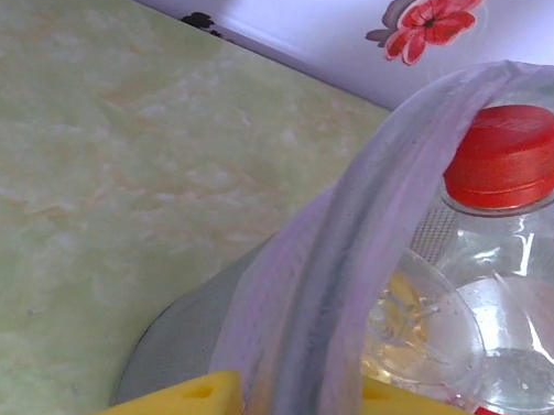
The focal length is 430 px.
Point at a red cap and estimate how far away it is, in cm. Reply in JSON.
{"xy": [506, 166], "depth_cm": 10.8}
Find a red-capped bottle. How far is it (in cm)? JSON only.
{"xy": [542, 304], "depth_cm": 12.7}
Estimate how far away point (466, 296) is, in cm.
13.1
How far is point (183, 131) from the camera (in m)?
0.390
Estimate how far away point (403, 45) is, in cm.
46.2
